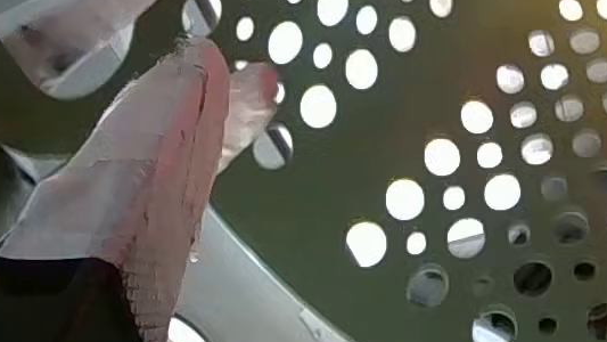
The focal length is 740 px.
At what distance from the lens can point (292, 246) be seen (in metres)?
0.36

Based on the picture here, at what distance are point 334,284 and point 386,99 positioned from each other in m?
0.10

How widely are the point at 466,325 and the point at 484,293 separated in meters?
0.02

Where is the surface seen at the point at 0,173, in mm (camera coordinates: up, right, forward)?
(0, -101, 274)

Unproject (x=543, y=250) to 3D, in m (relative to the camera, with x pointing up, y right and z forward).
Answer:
(-0.038, 0.113, 0.339)

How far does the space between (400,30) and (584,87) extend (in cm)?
10.8

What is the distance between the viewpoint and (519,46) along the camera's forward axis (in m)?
0.41

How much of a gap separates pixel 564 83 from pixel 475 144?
0.06m

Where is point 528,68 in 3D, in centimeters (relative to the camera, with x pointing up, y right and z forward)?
(5.8, 12.7, 40.2)

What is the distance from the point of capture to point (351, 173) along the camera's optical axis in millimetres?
373

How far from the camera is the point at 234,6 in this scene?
31.4 cm

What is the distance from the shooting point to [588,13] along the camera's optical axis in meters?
0.41

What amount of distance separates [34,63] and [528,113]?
24.7cm

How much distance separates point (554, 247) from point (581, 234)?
0.050 ft

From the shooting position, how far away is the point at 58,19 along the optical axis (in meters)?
0.26

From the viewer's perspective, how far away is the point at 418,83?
391mm

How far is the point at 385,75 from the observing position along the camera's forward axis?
0.38 m

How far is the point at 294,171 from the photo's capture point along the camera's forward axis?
0.36 metres
